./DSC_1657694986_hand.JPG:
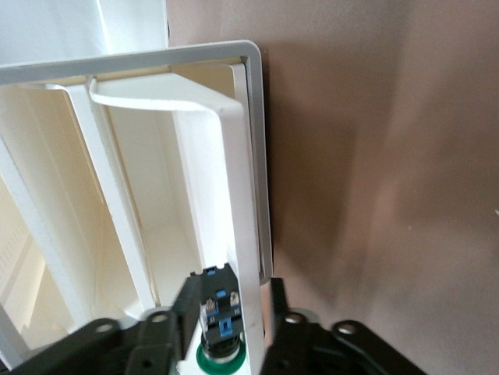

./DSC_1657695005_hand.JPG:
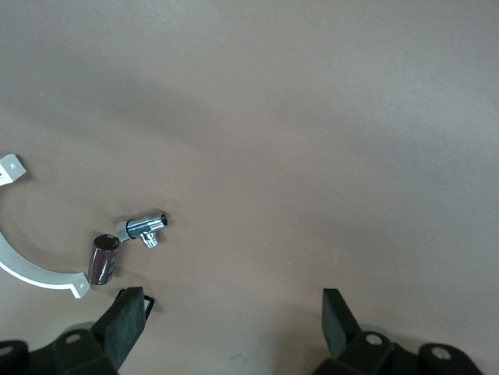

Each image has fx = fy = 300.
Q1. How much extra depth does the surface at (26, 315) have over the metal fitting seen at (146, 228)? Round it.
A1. 10 centimetres.

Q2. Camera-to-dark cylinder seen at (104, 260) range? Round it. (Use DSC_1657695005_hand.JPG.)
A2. 37 centimetres.

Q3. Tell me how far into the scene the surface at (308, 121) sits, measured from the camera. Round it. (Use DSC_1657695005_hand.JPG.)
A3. 31 centimetres.

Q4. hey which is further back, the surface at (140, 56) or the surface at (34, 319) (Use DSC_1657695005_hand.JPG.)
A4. The surface at (34, 319).

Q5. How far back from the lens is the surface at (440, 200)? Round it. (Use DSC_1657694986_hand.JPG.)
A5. 15 centimetres.

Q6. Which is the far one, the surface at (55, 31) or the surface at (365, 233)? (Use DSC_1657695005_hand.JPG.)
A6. The surface at (365, 233).

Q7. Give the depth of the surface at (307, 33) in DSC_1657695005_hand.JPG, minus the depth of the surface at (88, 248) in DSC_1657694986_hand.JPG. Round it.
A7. -11 centimetres.

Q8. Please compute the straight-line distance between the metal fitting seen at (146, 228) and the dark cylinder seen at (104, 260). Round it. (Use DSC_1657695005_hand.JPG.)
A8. 7 centimetres.

